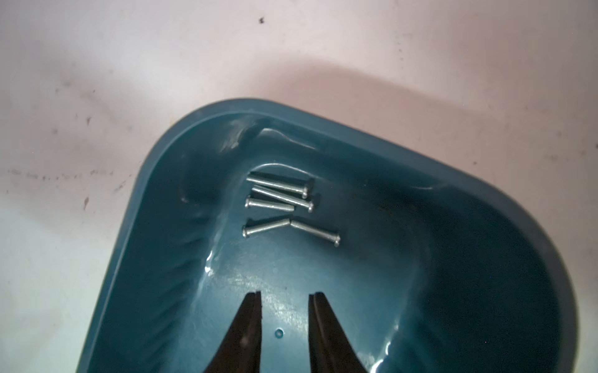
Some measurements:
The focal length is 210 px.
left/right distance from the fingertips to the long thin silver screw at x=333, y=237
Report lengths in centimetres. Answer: 2.7 centimetres right
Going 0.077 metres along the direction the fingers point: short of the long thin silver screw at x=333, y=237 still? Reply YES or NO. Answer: NO
